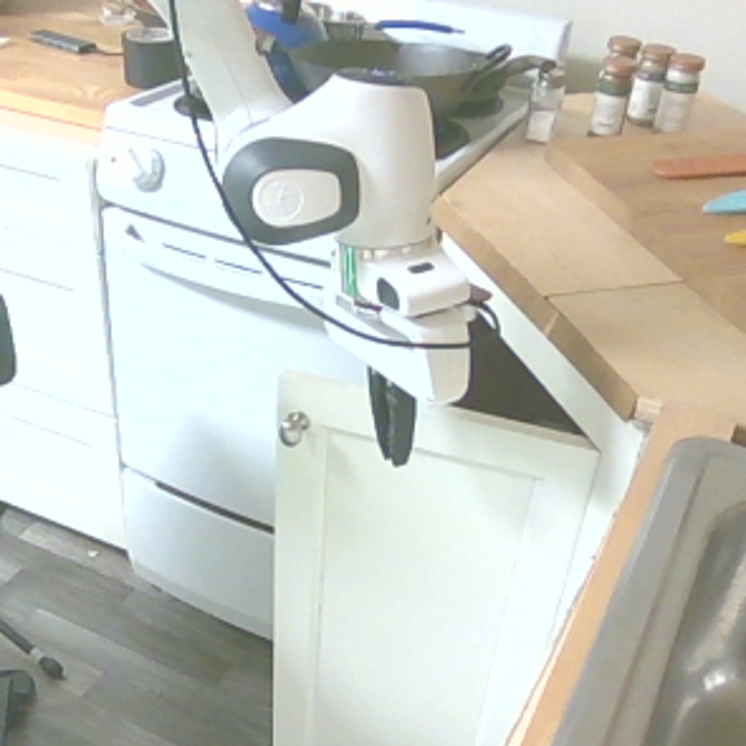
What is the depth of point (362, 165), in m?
0.776
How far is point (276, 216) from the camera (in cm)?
77.6
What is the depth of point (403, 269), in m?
0.811
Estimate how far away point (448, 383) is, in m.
0.819
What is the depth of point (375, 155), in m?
0.777
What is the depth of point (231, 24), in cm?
81.5
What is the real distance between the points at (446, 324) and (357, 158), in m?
0.149
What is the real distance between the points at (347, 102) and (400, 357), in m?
0.212
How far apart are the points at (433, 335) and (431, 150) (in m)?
0.147
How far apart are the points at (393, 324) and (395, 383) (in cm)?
6.0
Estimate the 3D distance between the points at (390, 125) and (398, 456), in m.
0.311
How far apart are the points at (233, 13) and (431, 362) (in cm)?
32.9
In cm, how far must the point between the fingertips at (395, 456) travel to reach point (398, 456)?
1.1
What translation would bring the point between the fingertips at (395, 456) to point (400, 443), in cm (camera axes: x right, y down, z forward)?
0.3, -1.2, -2.0
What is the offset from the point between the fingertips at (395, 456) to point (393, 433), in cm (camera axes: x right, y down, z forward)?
-0.5, -2.1, -3.2
